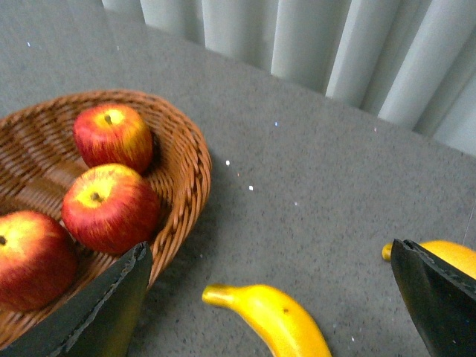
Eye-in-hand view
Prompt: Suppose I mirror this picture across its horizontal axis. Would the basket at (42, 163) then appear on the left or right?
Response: left

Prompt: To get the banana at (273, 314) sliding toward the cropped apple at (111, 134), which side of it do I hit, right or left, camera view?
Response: right

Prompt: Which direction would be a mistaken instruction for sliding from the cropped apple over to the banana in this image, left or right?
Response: left

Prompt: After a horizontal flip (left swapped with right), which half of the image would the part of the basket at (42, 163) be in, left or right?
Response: right

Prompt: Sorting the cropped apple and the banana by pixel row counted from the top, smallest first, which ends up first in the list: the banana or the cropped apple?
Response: the cropped apple

